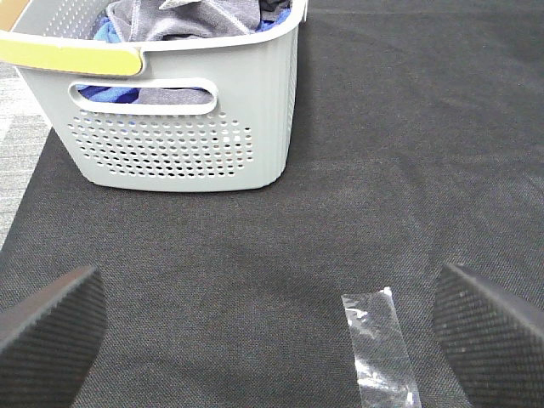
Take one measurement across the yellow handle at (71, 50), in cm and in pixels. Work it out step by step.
Actual size ≈ 2.5 cm
Edges: (69, 72), (73, 39)
Size in pixels = √((73 - 69)² + (72 - 39)²) = 33 px
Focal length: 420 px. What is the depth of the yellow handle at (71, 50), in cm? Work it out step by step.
Distance from the camera = focal length × actual size / size in pixels = 420 × 2.5 / 33 = 31.8 cm
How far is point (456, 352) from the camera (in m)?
0.111
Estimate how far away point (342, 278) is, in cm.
38.8
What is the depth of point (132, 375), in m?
0.339
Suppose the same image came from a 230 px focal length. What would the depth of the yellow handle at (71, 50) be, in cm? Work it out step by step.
Distance from the camera = focal length × actual size / size in pixels = 230 × 2.5 / 33 = 17.4 cm
